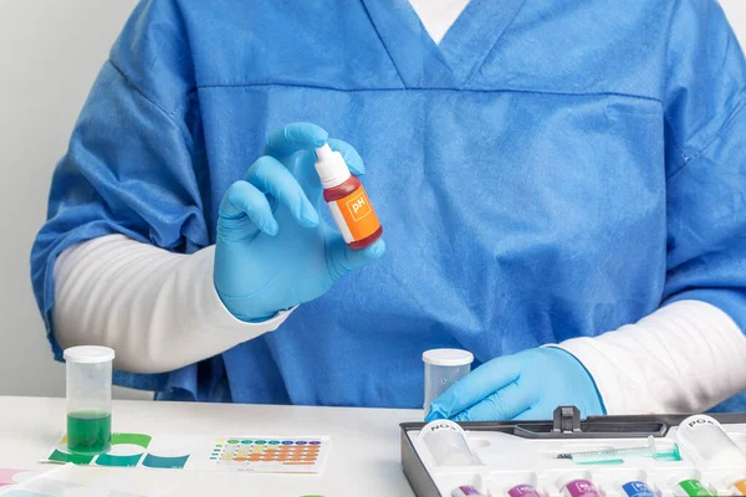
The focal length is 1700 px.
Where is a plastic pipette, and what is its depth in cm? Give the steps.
Pixel: (624, 454)
Opposite edges: (557, 457), (678, 450)
Size in the image = sqrt((678 - 557)^2 + (457 - 450)^2) = 121 px
Physical size: about 7.1 cm
Distance = focal length * physical size / size in the image = 1700 * 7.1 / 121 = 99.8 cm
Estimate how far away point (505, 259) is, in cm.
118.8
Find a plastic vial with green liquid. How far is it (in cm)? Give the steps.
Pixel: (88, 399)
Opposite edges: (88, 346), (88, 454)
Size in the image = 454 - 346 = 108 px
Physical size: about 6.7 cm
Distance = focal length * physical size / size in the image = 1700 * 6.7 / 108 = 105.5 cm
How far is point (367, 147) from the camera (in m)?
1.198
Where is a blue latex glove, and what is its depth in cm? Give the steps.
Pixel: (284, 230)
Opposite edges: (256, 319), (311, 126)
Size in the image = sqrt((311 - 256)^2 + (319 - 126)^2) = 201 px
Physical size: about 12.7 cm
Distance = focal length * physical size / size in the image = 1700 * 12.7 / 201 = 107.4 cm
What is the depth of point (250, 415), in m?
1.139
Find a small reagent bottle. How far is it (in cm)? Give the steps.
Pixel: (347, 200)
Opposite edges: (321, 147), (368, 244)
Size in the image = sqrt((368 - 321)^2 + (244 - 147)^2) = 108 px
Physical size: about 6.4 cm
Distance = focal length * physical size / size in the image = 1700 * 6.4 / 108 = 100.7 cm
